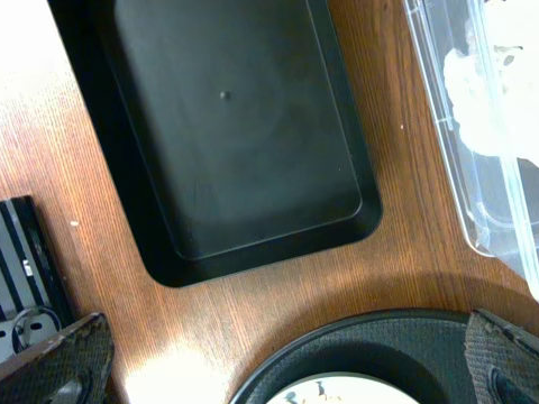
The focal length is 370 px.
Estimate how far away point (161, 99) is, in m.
0.301
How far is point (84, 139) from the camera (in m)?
0.312
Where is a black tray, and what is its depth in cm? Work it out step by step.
Pixel: (212, 79)
Edges: (102, 148), (346, 81)
Span in pixels = √((346 - 102)² + (148 - 81)²) = 253 px
Actual span ≈ 19.6 cm
Distance from the camera = focal length · actual span / span in pixels = 370 · 19.6 / 253 = 28.7 cm
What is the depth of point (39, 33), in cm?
30.0
